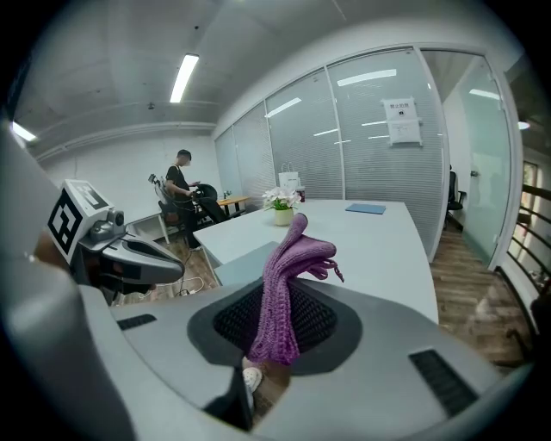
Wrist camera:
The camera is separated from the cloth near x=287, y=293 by 9.3 cm.
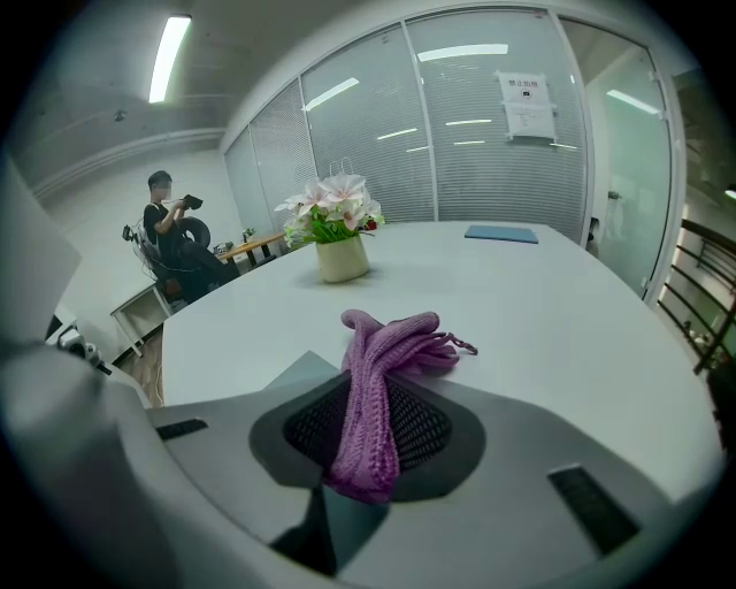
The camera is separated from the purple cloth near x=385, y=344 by 10.5 cm.
